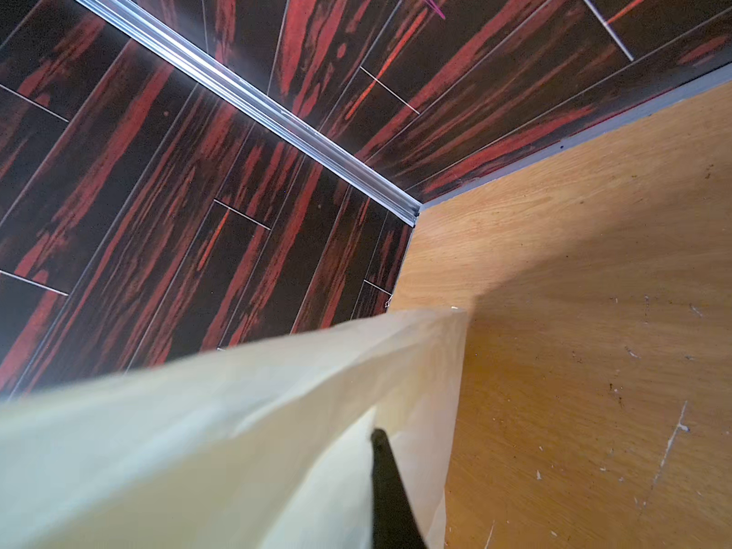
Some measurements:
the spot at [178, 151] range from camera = 21.7 in
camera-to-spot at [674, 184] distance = 10.8 in
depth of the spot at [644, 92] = 13.1 in
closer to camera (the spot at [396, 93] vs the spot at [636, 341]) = the spot at [636, 341]
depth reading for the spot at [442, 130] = 19.4 in
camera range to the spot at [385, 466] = 3.0 in
